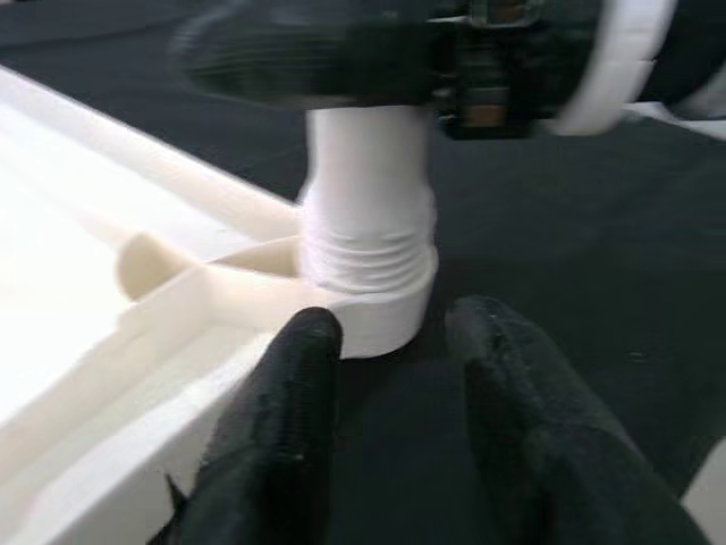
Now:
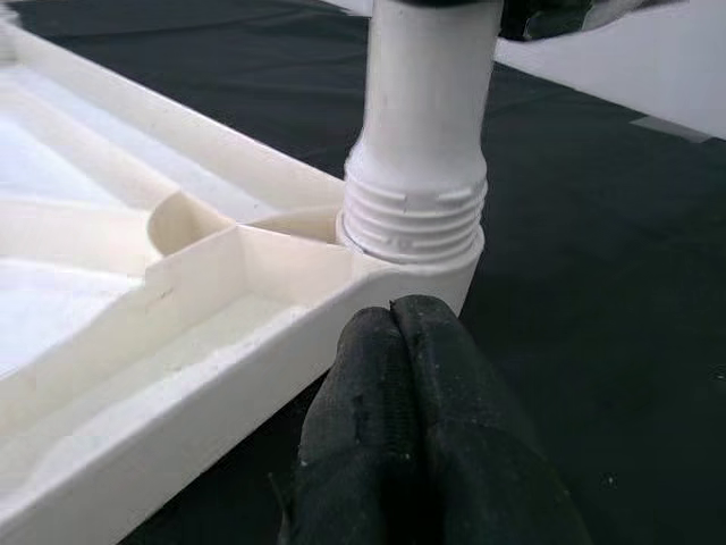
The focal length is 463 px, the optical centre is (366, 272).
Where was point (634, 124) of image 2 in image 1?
hidden
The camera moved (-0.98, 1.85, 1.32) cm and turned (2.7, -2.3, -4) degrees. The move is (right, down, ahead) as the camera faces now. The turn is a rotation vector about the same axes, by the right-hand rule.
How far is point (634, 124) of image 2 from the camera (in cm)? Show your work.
Match in image 1: hidden, so can't triangulate
Estimated depth ≈ 46.7 cm
